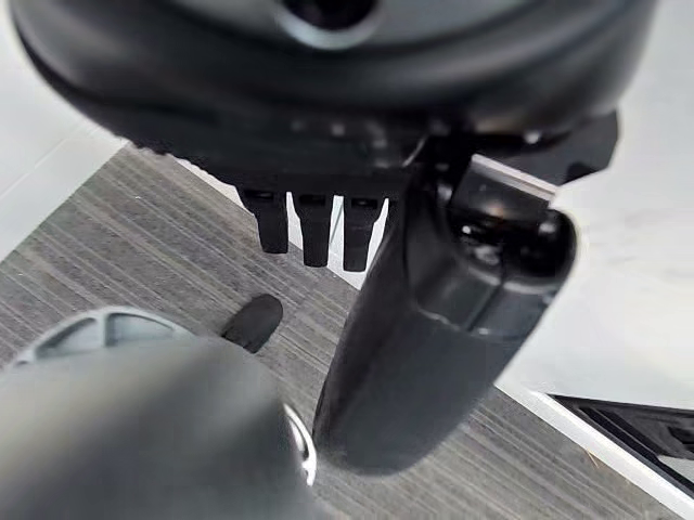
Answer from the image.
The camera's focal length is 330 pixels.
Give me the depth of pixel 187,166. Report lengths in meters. 0.641 meters from the camera.
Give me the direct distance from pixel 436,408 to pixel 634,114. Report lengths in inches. I'd say 5.6 inches.
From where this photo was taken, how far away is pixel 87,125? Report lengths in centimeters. Estimated at 53.9 centimeters.
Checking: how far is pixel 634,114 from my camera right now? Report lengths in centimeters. 12.8 centimeters, roughly.
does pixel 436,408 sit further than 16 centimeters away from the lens no
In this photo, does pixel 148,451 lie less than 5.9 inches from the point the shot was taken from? yes
